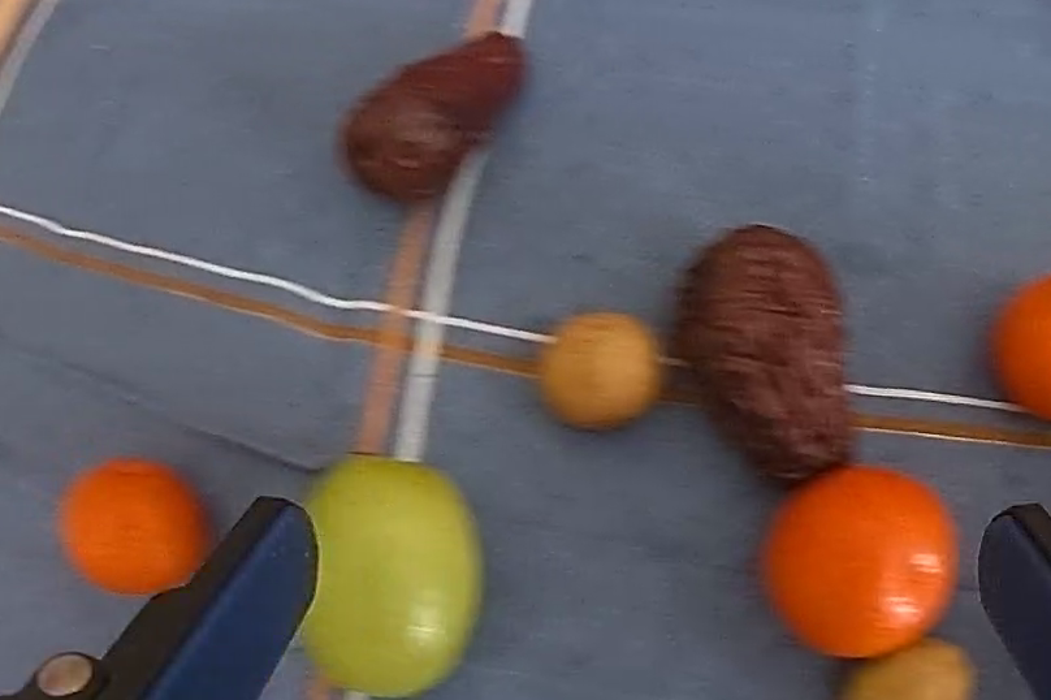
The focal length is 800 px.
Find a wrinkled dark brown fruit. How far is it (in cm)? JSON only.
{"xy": [760, 309], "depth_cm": 16.0}
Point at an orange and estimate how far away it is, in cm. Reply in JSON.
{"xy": [861, 549], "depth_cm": 14.1}
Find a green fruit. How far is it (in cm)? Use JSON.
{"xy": [399, 549], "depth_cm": 14.0}
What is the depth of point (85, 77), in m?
0.222
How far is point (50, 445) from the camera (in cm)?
17.6
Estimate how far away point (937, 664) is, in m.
0.141
